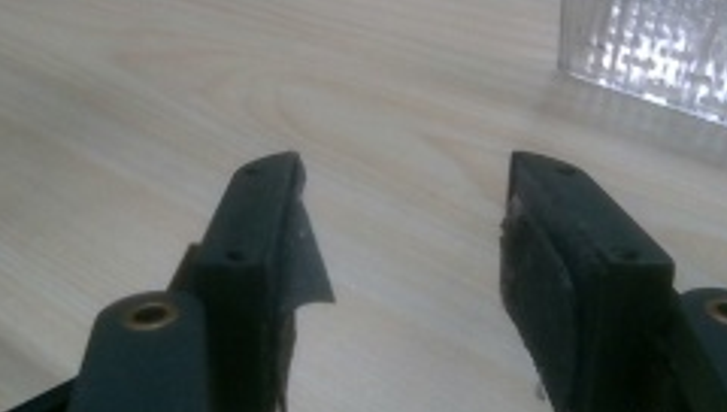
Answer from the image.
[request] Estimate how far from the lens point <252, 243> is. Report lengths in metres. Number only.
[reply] 0.074
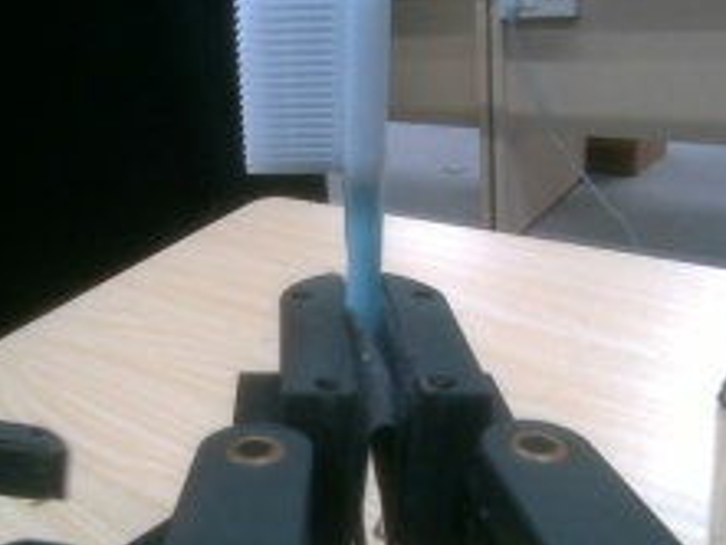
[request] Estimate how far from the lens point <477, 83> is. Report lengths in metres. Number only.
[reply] 1.716
